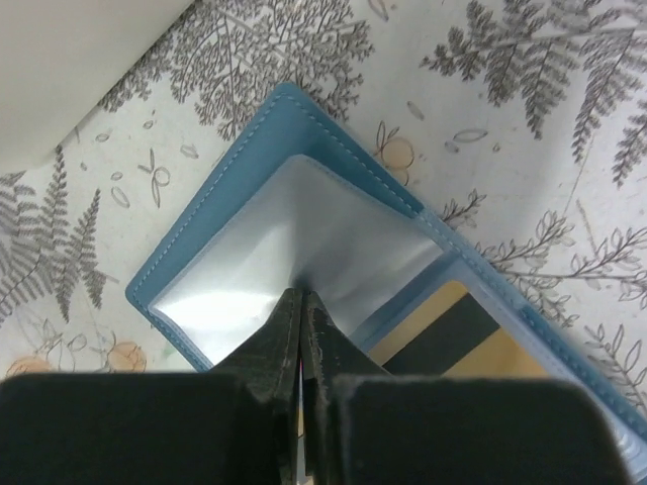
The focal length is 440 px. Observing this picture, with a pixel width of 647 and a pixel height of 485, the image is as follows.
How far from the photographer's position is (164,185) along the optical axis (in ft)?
0.526

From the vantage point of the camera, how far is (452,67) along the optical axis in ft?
0.430

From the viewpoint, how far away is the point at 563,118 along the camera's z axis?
12.6cm

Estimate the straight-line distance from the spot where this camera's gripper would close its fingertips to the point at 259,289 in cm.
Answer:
1.6

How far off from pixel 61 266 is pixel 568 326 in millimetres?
191

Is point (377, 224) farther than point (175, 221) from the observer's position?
No

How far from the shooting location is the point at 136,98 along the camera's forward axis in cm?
15.8

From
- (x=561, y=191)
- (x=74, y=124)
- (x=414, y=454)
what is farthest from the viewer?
(x=74, y=124)

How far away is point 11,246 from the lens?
0.602ft

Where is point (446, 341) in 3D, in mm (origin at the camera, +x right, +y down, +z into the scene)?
(40, 32, 144)

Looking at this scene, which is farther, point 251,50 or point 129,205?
point 129,205

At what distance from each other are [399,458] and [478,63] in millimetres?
126

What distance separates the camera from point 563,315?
135 millimetres

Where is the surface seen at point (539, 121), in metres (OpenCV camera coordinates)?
(0.062, -0.035, 0.128)

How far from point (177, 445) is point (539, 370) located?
13.5 cm

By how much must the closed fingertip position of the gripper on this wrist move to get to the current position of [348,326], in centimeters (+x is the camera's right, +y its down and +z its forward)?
(1.6, 0.9, 0.1)

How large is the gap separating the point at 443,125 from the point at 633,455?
11.6cm

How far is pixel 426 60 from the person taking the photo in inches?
5.22

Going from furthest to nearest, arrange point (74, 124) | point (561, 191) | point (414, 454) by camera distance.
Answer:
point (74, 124), point (561, 191), point (414, 454)

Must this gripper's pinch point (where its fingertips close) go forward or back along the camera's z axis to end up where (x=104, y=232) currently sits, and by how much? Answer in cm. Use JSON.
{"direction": "forward", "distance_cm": 2.1}

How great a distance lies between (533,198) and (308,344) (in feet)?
0.269

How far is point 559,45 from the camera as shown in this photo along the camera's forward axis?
124mm

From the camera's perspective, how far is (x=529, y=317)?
0.137 meters

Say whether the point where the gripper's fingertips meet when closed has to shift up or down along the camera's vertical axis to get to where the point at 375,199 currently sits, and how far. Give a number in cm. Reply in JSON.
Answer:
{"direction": "up", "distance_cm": 3.4}

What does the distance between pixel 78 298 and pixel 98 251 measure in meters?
0.025

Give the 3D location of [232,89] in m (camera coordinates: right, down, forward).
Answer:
(-0.031, -0.052, 0.148)

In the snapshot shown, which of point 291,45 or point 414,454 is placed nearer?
point 414,454
